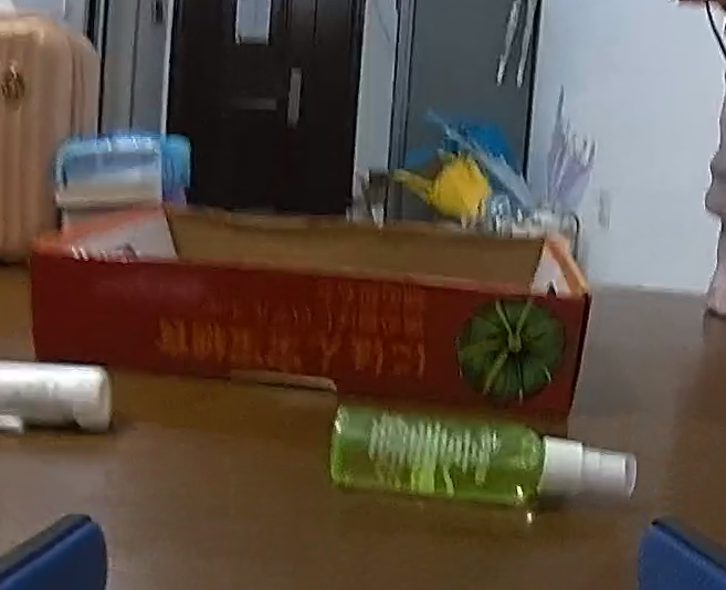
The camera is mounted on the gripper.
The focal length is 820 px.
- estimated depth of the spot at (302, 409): 43.8 cm
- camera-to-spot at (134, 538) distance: 29.2 cm
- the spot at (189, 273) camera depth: 45.6 cm
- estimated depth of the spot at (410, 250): 66.6 cm
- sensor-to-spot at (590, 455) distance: 33.6 cm
